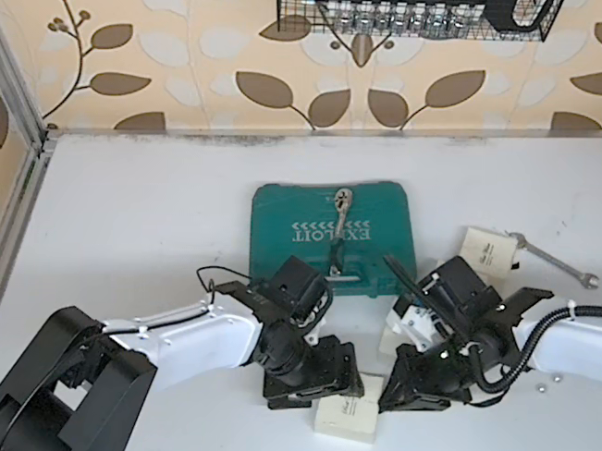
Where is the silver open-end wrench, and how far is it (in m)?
(589, 279), 1.029 m
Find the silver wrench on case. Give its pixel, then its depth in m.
(342, 200), 1.047 m
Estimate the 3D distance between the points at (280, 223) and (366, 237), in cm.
13.7
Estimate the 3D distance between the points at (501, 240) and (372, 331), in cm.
25.6
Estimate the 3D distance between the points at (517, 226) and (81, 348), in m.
0.76
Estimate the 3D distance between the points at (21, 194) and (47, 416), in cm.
81.3
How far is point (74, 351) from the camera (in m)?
0.50
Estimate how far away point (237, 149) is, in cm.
121.6
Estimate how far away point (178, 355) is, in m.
0.55
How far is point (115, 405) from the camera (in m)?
0.47
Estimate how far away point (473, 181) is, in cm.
118.4
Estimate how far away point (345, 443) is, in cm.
87.3
